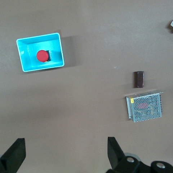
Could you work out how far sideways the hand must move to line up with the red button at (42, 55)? left: 9.8 centimeters
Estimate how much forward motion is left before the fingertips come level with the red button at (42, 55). 29.9 centimeters
